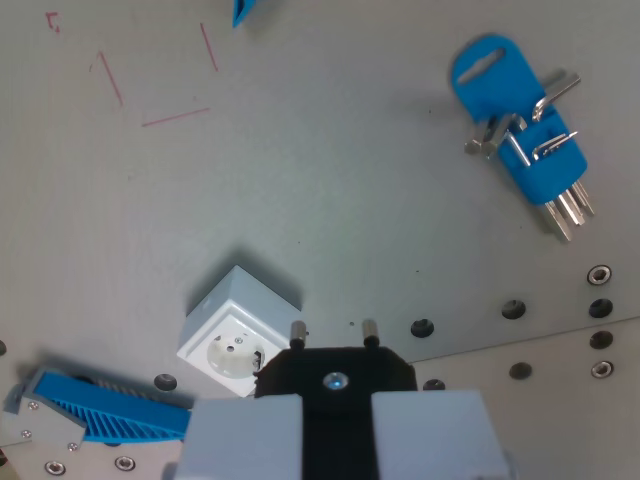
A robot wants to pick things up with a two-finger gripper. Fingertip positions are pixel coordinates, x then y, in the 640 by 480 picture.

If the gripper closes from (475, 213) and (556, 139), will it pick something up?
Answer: No

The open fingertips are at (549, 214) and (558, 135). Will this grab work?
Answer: No

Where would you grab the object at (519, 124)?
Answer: [[499, 193], [584, 118]]

